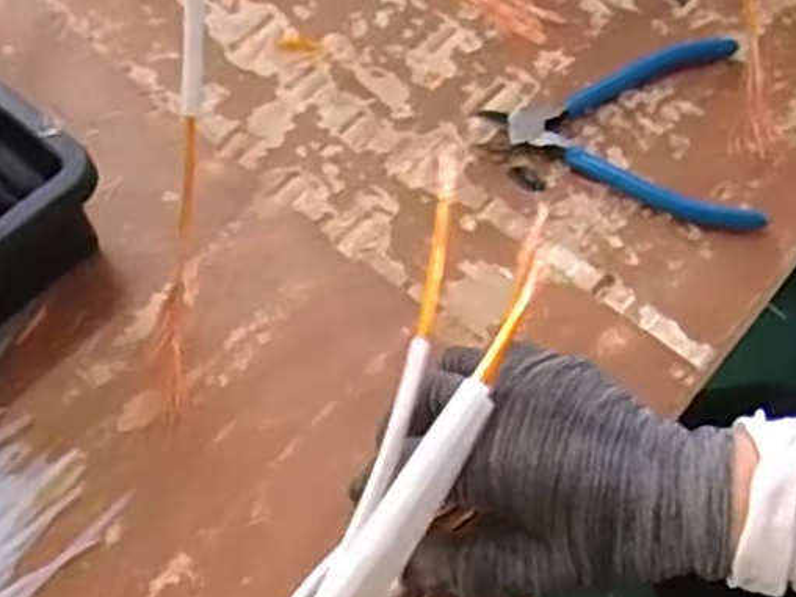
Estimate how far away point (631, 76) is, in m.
0.511
